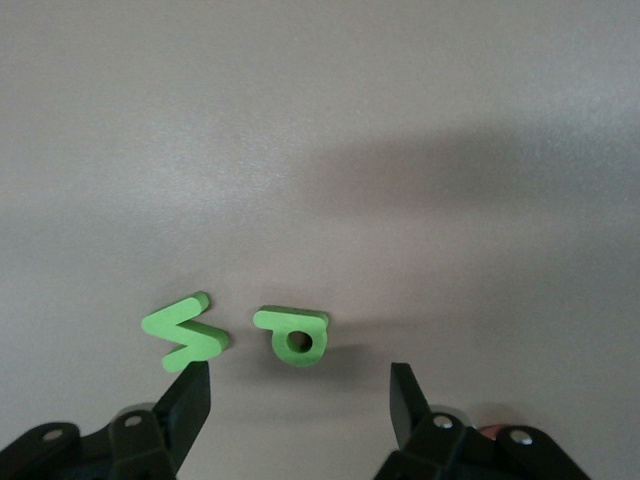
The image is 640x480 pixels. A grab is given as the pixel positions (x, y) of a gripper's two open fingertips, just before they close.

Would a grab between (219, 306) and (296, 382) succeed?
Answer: No

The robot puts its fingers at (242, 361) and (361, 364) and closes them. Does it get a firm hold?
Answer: No

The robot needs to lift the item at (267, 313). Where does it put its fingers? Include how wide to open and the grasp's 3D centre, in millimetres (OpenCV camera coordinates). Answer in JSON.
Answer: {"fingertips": [[252, 349], [345, 307]], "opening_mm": 49, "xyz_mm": [-12, 38, 176]}

